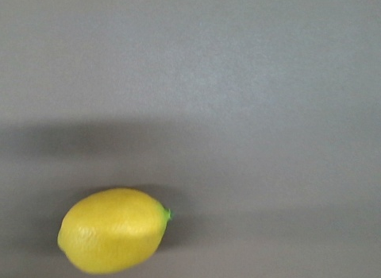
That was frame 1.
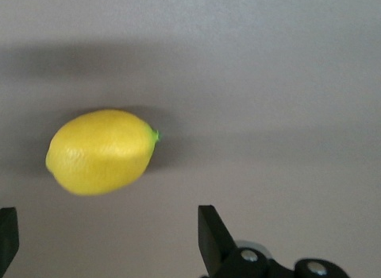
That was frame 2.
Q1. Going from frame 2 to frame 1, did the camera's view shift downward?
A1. no

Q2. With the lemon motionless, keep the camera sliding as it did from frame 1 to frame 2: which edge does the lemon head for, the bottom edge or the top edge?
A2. the top edge

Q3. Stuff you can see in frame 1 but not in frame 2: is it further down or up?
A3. up

